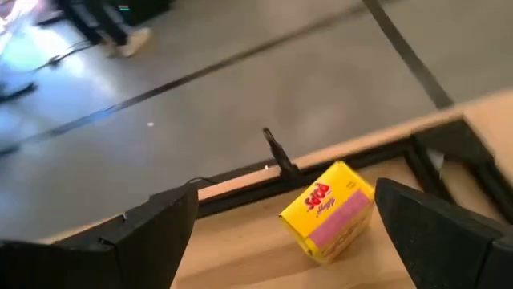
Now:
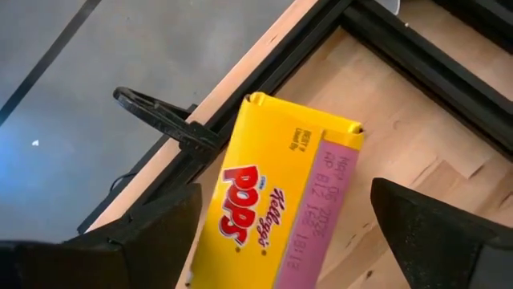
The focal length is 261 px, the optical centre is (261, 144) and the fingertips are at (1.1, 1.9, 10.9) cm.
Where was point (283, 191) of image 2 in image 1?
[335, 199]
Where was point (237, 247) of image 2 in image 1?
[307, 210]
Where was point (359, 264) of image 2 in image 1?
out of view
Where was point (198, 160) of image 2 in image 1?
[285, 185]
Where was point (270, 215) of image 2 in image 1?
[326, 205]
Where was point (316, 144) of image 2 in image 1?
[355, 190]
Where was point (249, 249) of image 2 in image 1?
[312, 212]
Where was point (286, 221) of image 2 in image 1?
[331, 210]
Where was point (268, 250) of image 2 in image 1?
[318, 216]
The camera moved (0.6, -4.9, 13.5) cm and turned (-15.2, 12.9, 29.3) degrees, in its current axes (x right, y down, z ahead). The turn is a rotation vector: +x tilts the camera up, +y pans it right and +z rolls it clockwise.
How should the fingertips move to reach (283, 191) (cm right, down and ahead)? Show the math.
In image 1: (335, 199)
Lens distortion: small
Without the rotation = (335, 199) rotated by (15.2, -12.9, -29.3) degrees = (276, 104)
Parallax in y = 104 − 191 = -87 px
Pixels from centre = 104 − 144 = -40 px
Depth = (focal length × move down − pixels from centre × move ahead) / parallax = (261 × (-4.9) − (-40) × 13.5) / (-87) = (-1278.9 − (-540)) / (-87) = -738.9 / (-87) = 8.5 cm
Right of the camera = (x − centre x) × depth / focal length = (283 − 261) × 8.5 / 261 = 0.7 cm
Down from the camera = (y − centre y) × depth / focal length = (191 − 144) × 8.5 / 261 = 1.5 cm
From the fingertips = (right, down, depth) − fingertips = (0.7, 1.5, 8.5) − (1.1, 1.9, 10.9) = (-0.4, -0.4, -2.4) cm
If I closed now, would that point be between the fingertips? maybe
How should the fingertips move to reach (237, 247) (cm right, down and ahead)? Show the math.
In image 1: (307, 210)
Lens distortion: small
Without the rotation = (307, 210) rotated by (15.2, -12.9, -29.3) degrees = (258, 126)
Parallax in y = 126 − 247 = -121 px
Pixels from centre = 126 − 144 = -18 px
Depth = (focal length × move down − pixels from centre × move ahead) / parallax = (261 × (-4.9) − (-18) × 13.5) / (-121) = (-1278.9 − (-243)) / (-121) = -1035.9 / (-121) = 8.6 cm
Right of the camera = (x − centre x) × depth / focal length = (237 − 261) × 8.6 / 261 = -0.8 cm
Down from the camera = (y − centre y) × depth / focal length = (247 − 144) × 8.6 / 261 = 3.4 cm
From the fingertips = (right, down, depth) − fingertips = (-0.8, 3.4, 8.6) − (1.1, 1.9, 10.9) = (-1.9, 1.5, -2.3) cm
If I closed now, would that point be between the fingertips? maybe
